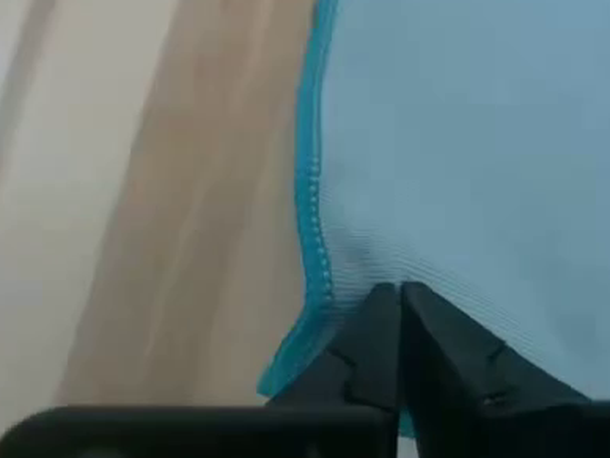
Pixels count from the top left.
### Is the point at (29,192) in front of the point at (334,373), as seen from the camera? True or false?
false

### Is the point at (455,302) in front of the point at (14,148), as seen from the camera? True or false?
true

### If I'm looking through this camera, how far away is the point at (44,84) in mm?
153 mm

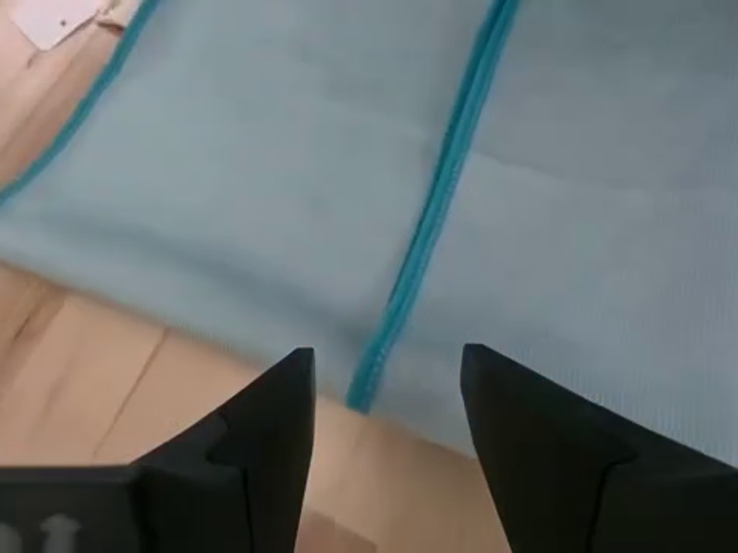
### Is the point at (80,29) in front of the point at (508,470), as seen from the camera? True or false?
false

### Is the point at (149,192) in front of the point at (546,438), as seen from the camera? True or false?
false

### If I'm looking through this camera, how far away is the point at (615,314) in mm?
147 mm

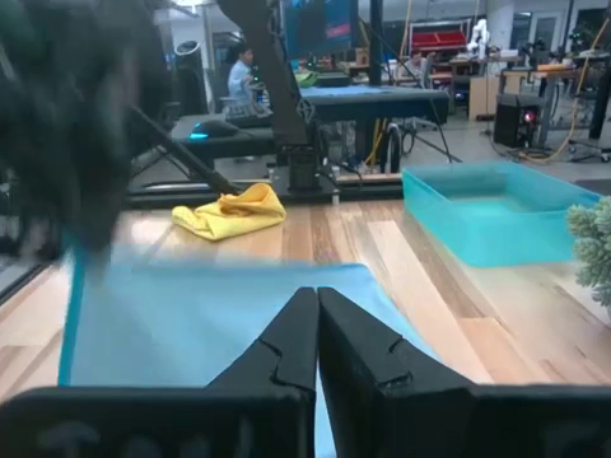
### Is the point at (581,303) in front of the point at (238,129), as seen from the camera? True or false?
true

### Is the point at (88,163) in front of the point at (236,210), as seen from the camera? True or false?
true

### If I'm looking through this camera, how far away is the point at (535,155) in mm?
4618 mm

